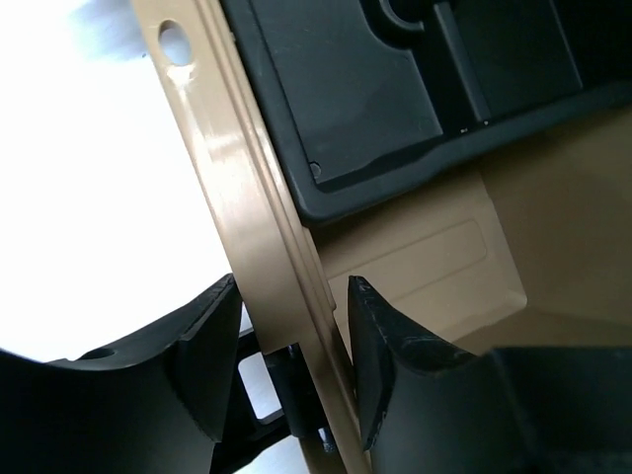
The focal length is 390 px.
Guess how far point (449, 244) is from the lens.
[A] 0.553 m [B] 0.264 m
[B] 0.264 m

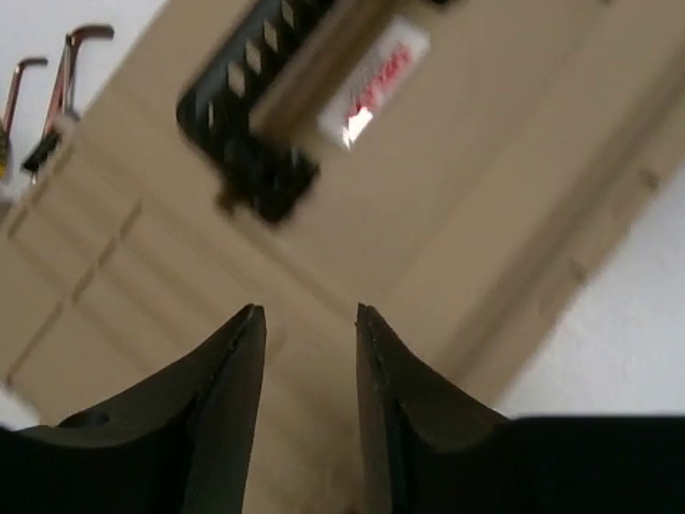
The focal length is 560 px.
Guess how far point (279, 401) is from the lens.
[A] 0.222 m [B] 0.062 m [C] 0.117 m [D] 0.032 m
[A] 0.222 m

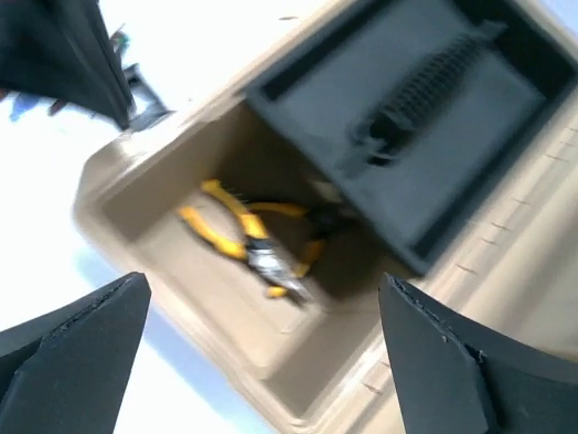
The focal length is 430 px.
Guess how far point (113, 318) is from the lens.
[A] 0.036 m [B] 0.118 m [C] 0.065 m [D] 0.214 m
[B] 0.118 m

